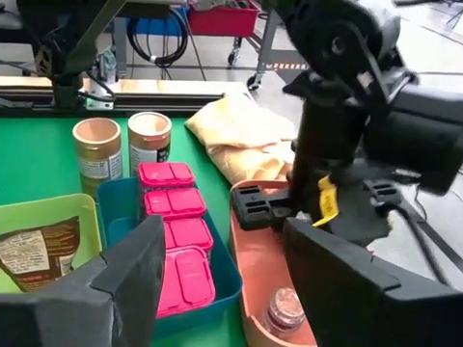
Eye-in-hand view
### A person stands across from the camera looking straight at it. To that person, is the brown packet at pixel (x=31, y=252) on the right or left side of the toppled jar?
right

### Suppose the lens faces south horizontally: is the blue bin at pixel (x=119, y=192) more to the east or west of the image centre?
east

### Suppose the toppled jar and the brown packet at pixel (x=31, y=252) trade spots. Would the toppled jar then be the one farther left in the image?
yes

